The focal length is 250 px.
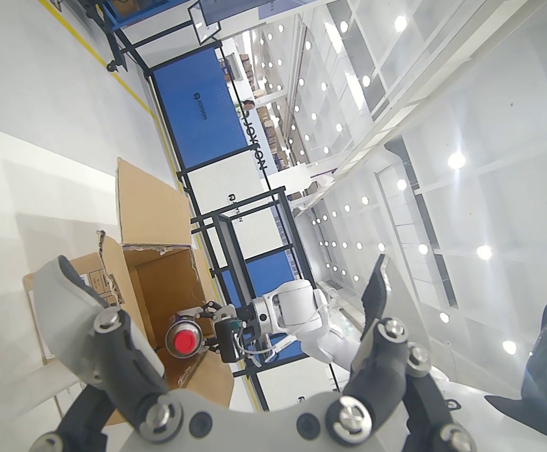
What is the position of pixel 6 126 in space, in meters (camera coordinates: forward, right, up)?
(1.048, -1.238, 0.474)

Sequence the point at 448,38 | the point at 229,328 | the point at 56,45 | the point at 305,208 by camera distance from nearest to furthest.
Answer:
the point at 229,328 → the point at 56,45 → the point at 448,38 → the point at 305,208

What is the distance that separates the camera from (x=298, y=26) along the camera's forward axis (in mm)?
4671

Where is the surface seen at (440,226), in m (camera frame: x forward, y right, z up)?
(4.876, 3.133, -0.001)

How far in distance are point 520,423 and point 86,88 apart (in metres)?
2.766

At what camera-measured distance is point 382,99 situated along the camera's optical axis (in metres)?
4.912

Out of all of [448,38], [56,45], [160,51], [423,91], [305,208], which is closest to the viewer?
[56,45]

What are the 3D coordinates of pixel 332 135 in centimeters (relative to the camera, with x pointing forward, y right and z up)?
(616.7, 138.4, 210.5)

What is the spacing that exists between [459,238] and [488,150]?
1507mm

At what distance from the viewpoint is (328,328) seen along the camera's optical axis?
1.630ft

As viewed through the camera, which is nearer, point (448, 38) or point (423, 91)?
point (448, 38)

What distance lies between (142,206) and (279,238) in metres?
3.052

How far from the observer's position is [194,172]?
133.77 inches

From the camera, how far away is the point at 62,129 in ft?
4.767

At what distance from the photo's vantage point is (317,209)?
22.376 feet

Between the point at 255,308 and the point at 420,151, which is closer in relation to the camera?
the point at 255,308

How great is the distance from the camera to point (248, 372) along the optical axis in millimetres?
1175

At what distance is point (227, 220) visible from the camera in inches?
55.62

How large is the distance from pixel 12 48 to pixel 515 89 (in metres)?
5.703

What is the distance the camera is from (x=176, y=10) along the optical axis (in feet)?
9.487

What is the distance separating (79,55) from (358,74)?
15.936 feet

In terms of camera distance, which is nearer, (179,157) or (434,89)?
(179,157)

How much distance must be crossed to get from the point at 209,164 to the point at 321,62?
12.421 ft
